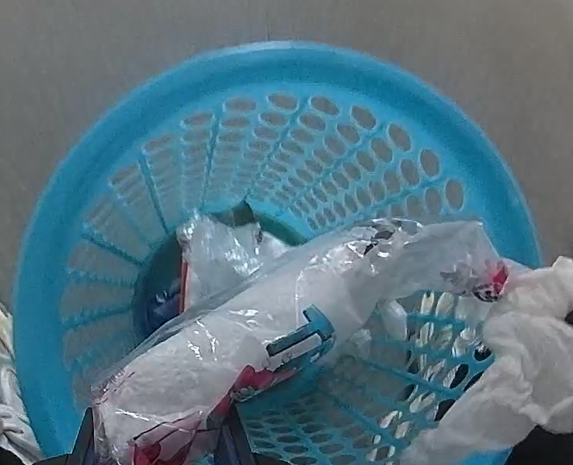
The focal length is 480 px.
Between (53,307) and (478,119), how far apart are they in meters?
0.531

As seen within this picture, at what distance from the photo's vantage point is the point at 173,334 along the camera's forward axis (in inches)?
4.61

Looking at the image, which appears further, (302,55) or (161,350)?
(302,55)

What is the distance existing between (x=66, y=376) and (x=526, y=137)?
1.982ft

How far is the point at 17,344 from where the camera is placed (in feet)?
0.556

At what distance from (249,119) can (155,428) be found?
7.50 inches

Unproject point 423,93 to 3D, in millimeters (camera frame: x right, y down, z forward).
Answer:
(73, -71, 231)

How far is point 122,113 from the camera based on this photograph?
19.2cm

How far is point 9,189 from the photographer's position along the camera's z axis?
398 mm

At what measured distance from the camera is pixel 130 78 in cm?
44.2

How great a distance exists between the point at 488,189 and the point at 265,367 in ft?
0.630

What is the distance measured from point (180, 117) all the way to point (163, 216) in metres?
0.151

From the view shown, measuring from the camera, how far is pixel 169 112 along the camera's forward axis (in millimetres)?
206

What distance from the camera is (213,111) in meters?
0.231

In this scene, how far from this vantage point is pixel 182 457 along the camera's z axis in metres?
0.097

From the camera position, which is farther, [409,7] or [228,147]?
[409,7]

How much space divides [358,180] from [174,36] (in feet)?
0.877

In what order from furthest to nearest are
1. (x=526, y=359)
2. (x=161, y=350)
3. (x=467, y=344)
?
(x=467, y=344) > (x=526, y=359) > (x=161, y=350)

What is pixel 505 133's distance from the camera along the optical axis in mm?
561

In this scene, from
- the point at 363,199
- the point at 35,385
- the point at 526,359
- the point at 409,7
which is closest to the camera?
the point at 526,359

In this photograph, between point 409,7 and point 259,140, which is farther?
point 409,7

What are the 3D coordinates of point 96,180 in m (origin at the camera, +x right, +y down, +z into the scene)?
(-0.080, -0.024, 0.193)

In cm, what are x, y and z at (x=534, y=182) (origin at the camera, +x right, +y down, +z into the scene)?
(33.1, -7.5, 56.7)
